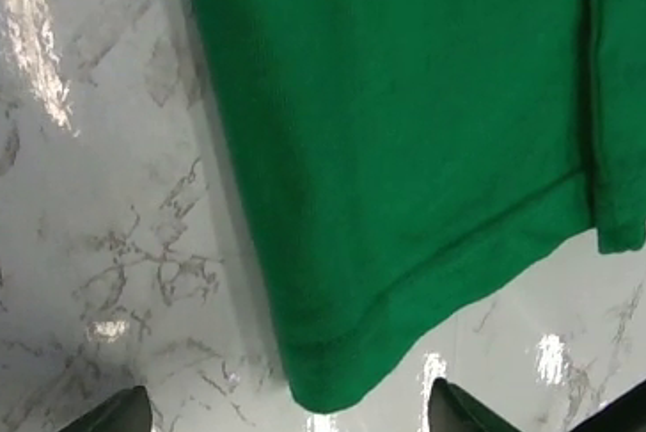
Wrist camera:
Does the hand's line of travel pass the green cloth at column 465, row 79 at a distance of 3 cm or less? Nope
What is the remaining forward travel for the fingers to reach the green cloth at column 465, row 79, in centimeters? About 6.7 cm along the axis.
